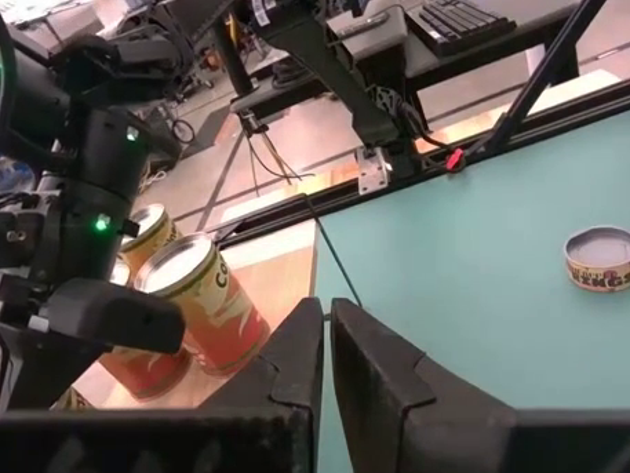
### What's the depth of the spot at (292,244) in this frame?
476 millimetres

### I want the one farther from the camera, the spot at (357,290) or the spot at (360,333).
the spot at (357,290)

### Which object, the spot at (582,396) or the spot at (295,134), has more distance to the camera?
the spot at (295,134)

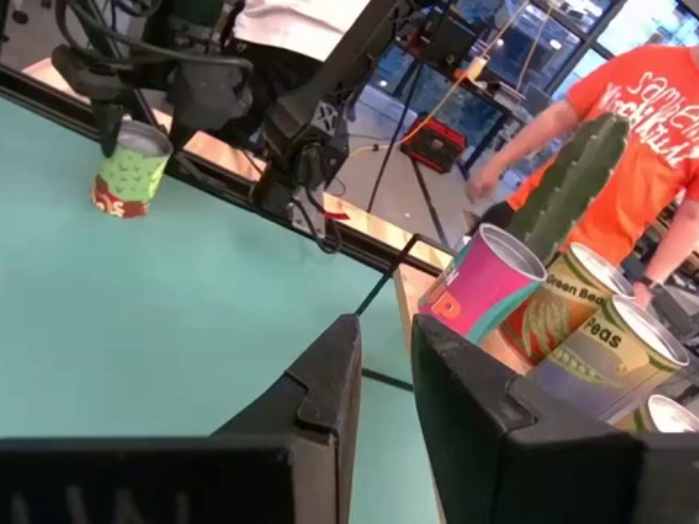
### What's the depth of the spot at (369,441) in this frame?
458 millimetres

### I want the one farther from the camera, the spot at (465,267) or the spot at (44,80).
the spot at (44,80)

### Which object, the spot at (457,86) or the spot at (376,352), has more distance to the camera?
the spot at (457,86)

